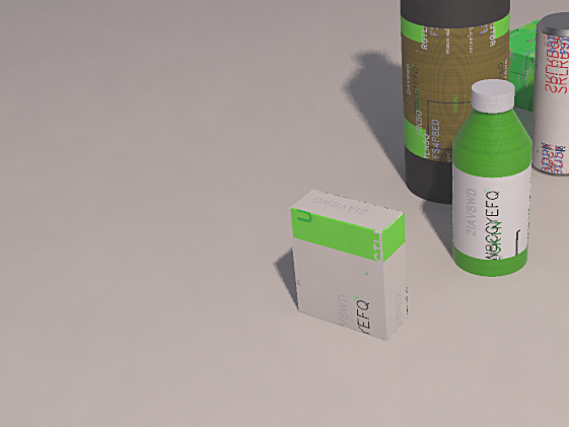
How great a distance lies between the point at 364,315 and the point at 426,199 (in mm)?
194

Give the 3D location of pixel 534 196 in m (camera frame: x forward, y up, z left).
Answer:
(0.823, 0.015, -0.212)

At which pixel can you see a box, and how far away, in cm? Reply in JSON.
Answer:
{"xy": [350, 262], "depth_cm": 65.5}

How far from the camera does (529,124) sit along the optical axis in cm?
94.6

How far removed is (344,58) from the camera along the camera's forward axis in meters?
1.142

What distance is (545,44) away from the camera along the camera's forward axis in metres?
0.798

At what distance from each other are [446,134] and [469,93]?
39mm

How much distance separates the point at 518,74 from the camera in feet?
3.165

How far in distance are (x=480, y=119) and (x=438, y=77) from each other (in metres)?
0.100

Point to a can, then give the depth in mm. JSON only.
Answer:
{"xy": [565, 92], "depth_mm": 807}

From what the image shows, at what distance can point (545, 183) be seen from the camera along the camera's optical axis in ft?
2.761

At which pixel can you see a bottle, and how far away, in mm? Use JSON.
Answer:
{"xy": [491, 184], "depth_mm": 686}

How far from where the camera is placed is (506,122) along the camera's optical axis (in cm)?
67.7

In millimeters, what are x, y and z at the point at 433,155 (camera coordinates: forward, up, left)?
(807, 48, -123)

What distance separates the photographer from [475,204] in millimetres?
699

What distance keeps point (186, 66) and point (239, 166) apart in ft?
0.929

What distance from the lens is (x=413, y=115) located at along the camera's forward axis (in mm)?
806
